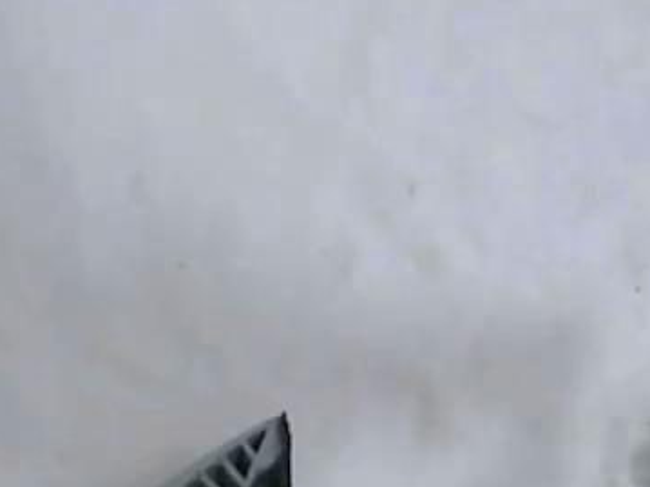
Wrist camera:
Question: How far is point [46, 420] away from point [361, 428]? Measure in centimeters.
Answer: 5.4

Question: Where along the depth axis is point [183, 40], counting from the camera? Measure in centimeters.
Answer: 14.0

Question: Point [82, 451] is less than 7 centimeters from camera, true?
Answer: No.

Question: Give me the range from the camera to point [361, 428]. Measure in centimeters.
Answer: 13.6

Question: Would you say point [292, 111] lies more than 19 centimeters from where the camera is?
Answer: No.

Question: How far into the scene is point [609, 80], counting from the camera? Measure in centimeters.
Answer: 13.5

